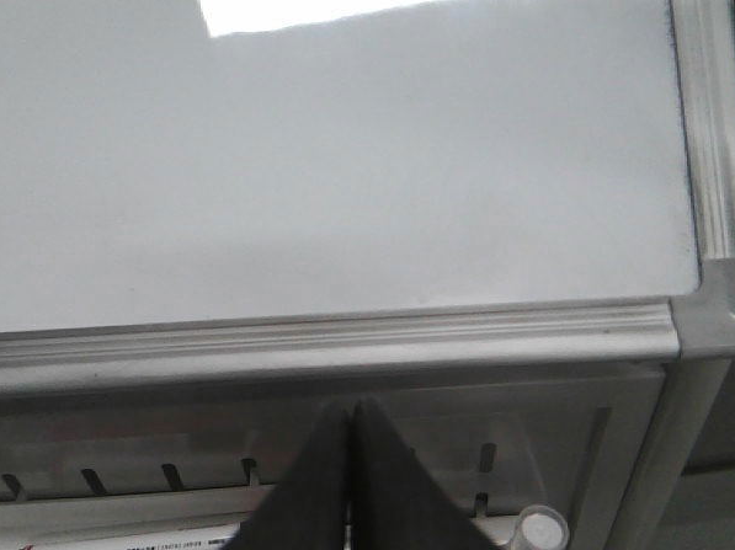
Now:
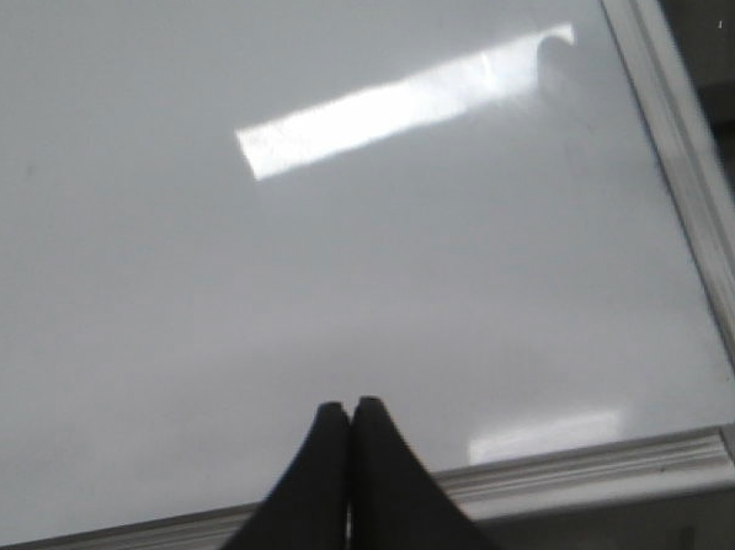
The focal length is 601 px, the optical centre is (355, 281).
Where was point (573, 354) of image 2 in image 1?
[539, 207]
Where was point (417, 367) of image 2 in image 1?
[374, 200]
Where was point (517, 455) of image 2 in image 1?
[464, 303]
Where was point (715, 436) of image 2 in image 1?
[664, 305]
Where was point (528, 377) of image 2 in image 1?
[489, 225]
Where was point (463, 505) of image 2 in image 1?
[398, 345]
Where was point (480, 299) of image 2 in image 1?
[453, 136]
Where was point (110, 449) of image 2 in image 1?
[16, 246]
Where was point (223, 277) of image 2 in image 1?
[163, 68]
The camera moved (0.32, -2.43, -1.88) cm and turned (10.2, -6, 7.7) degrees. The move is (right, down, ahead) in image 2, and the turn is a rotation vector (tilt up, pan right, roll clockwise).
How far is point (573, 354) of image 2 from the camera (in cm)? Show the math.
In image 1: (539, 207)
Lens distortion: small
With the camera's turn undone = (539, 207) rotated by (-10.2, 6, -7.7) degrees = (603, 284)
Shift in y = 284 - 354 = -70 px
Pixels from centre = 284 - 281 = 3 px
Depth = (focal length · move down - pixels from centre · move ahead) / shift = (601 · (-2.43) - 3 · (-1.88)) / (-70) = (-1460.43 - (-5.64)) / (-70) = -1454.79 / (-70) = 20.8 cm
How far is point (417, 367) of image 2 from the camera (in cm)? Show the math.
In image 1: (374, 200)
Lens distortion: small
With the camera's turn undone = (374, 200) rotated by (-10.2, 6, -7.7) degrees = (433, 301)
Shift in y = 301 - 367 = -66 px
Pixels from centre = 301 - 281 = 20 px
Depth = (focal length · move down - pixels from centre · move ahead) / shift = (601 · (-2.43) - 20 · (-1.88)) / (-66) = (-1460.43 - (-37.6)) / (-66) = -1422.83 / (-66) = 21.6 cm
